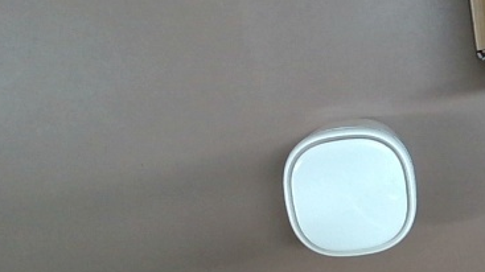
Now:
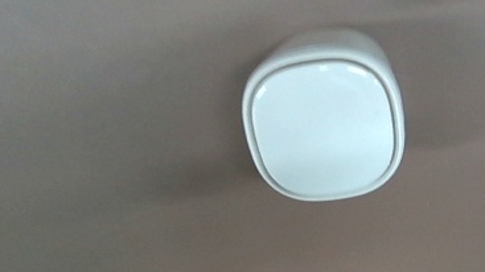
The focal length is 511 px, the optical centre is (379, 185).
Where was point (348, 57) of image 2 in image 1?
[371, 135]
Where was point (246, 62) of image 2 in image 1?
[286, 145]
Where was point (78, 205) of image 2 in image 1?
[126, 266]
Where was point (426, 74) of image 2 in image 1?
[435, 159]
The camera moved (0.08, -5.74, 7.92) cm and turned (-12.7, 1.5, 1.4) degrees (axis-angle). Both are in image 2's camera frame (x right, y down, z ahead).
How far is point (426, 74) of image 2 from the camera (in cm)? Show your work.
Match in image 1: (435, 159)
Lens distortion: small
With the camera's turn undone = (435, 159) rotated by (12.7, -1.5, -1.4) degrees = (421, 41)
Shift in y = 41 - 74 = -33 px
Pixels from centre = 41 - 185 = -144 px
Depth = (focal length * move down - pixels from centre * move ahead) / shift = (511 * (-5.74) - (-144) * 7.92) / (-33) = (-2933.14 - (-1140.48)) / (-33) = -1792.66 / (-33) = 54.3 cm
